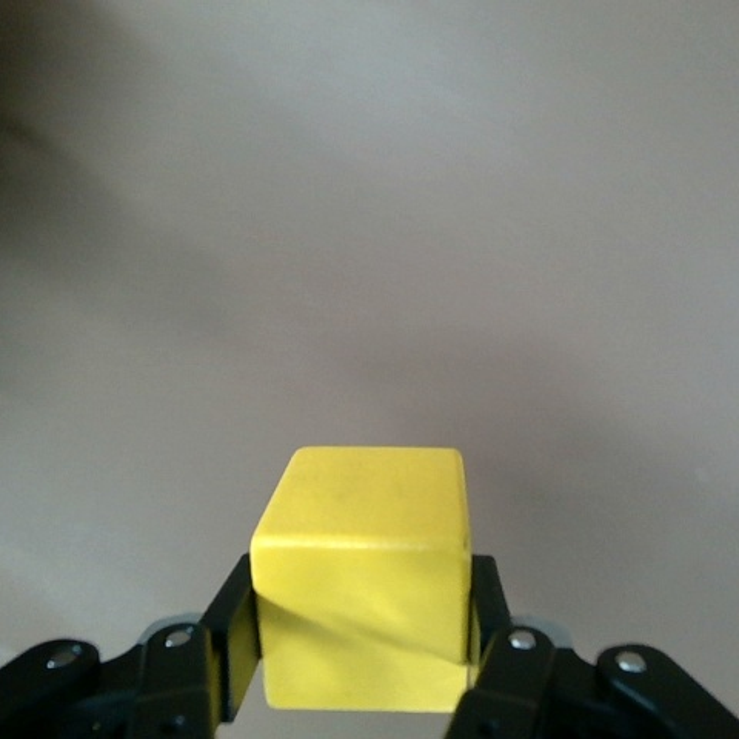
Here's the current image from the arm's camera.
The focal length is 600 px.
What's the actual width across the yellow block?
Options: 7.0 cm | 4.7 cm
4.7 cm
